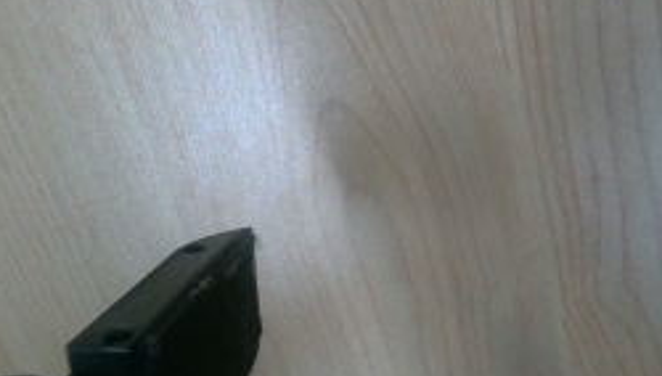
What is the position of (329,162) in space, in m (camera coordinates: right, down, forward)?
(0.000, -0.006, 0.148)

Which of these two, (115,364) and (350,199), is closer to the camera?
(115,364)

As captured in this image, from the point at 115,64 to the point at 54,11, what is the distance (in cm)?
1.7

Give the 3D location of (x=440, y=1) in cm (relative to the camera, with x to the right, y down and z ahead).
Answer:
(2.6, -4.4, 13.6)

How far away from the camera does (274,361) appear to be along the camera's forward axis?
0.531ft

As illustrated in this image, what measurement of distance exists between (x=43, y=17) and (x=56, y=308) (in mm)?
75

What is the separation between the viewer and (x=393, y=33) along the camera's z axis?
13.9cm

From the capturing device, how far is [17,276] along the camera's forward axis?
0.166 metres

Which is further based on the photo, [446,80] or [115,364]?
[446,80]

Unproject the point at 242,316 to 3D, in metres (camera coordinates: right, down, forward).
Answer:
(-0.014, 0.021, 0.095)

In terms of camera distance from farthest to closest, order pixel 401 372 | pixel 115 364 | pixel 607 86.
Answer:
pixel 401 372, pixel 607 86, pixel 115 364

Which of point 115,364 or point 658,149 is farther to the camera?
point 658,149

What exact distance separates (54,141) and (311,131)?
0.064 m

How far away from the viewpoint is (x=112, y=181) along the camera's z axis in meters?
0.156

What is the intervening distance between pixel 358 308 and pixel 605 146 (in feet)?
0.252

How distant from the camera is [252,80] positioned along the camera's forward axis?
0.146 m

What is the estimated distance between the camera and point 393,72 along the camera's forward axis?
141 millimetres

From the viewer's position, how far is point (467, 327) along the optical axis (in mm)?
152

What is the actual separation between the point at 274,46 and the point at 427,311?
0.078 m

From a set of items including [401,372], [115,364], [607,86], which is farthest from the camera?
[401,372]

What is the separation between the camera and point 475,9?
13.5 cm

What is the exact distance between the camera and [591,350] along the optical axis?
0.489 ft

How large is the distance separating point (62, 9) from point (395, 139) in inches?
3.28
